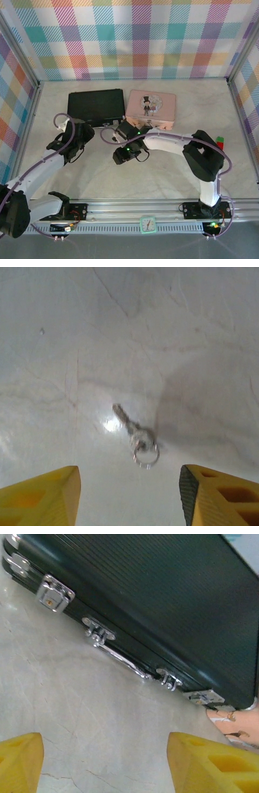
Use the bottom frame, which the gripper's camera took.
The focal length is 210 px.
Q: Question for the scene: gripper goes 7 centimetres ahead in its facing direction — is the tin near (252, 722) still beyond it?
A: yep
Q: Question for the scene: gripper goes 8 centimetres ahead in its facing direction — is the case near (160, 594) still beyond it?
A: yep
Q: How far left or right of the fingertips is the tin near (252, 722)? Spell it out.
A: eighteen centimetres to the right
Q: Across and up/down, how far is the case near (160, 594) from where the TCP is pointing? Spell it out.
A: five centimetres to the right, five centimetres up
